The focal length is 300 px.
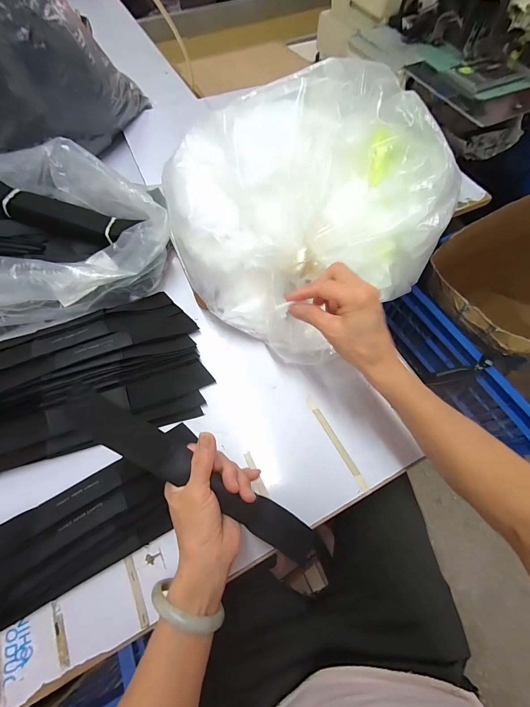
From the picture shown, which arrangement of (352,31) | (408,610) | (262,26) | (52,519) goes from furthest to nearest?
(262,26) > (352,31) > (408,610) > (52,519)

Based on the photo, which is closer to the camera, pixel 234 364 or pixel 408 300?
pixel 234 364

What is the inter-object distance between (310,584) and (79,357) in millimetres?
453

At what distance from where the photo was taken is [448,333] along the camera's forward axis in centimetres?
81.5

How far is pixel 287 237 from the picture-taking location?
38.6 cm

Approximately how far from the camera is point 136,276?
0.47 m

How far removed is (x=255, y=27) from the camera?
1.07 meters

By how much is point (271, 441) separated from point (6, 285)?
17.21 inches

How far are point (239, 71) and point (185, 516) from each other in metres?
1.20

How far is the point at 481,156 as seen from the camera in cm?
75.7

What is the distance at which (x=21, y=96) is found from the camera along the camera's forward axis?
1.642ft

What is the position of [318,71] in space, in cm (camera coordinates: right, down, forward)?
(7.0, -36.5, 38.6)

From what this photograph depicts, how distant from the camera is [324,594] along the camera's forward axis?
405mm

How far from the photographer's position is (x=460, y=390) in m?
0.88

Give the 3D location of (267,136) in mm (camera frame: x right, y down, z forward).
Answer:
(3, -259, 357)

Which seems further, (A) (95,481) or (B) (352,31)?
(B) (352,31)

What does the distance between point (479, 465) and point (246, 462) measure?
0.862 ft

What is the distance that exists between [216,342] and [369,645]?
1.500 feet

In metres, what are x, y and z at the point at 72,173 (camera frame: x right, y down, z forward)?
(-0.317, -0.296, 0.491)

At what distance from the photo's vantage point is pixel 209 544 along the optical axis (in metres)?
0.26

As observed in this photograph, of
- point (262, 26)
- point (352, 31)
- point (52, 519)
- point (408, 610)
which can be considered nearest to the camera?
point (52, 519)

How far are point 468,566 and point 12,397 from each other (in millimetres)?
1227

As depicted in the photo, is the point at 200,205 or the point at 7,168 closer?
the point at 200,205
